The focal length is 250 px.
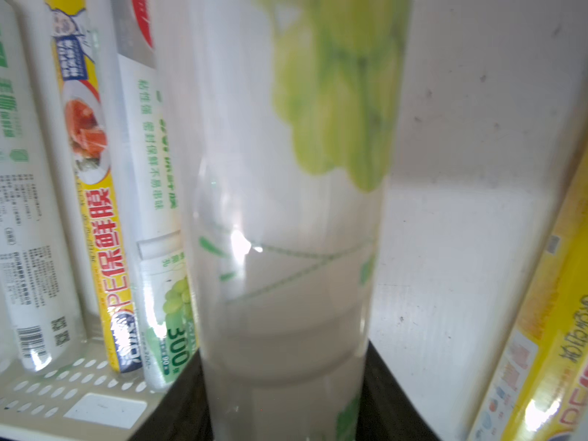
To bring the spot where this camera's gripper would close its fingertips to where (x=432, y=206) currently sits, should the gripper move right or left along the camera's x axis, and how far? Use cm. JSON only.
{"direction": "right", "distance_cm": 10.1}

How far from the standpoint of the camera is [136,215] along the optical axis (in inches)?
6.72

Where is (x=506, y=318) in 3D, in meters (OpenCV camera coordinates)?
(0.148, 0.064, 0.185)

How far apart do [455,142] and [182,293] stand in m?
0.219

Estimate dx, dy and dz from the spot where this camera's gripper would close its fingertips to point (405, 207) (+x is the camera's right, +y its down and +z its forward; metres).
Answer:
(0.084, -0.058, 0.086)

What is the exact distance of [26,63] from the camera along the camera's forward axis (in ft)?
0.600

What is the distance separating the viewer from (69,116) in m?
0.168

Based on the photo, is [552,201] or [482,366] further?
[482,366]

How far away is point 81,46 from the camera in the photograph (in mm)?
160

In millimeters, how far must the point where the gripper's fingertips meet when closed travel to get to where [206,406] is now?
32

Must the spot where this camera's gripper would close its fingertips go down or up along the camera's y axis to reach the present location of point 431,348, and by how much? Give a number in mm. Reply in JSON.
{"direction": "down", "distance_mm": 42}

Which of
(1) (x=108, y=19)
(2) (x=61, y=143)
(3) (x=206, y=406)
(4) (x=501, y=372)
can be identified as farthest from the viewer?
(2) (x=61, y=143)

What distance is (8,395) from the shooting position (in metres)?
0.198

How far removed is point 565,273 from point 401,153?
108mm

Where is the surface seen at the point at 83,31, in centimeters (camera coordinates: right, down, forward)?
(-14.5, -12.0, 15.8)

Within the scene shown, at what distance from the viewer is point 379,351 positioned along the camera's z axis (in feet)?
0.672

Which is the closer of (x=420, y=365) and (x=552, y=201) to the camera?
(x=552, y=201)

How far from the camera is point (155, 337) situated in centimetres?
18.6

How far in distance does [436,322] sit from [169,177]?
219mm

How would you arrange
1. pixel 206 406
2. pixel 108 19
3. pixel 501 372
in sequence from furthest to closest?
pixel 501 372
pixel 108 19
pixel 206 406

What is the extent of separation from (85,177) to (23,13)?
0.489 ft

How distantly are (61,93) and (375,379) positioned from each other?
25.1cm

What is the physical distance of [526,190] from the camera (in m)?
0.168

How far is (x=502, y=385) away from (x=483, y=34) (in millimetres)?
213

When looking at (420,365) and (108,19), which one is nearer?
(108,19)

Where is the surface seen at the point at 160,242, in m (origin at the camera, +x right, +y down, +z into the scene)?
(-0.100, 0.015, 0.177)

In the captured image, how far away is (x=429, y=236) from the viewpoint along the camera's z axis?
18.2 centimetres
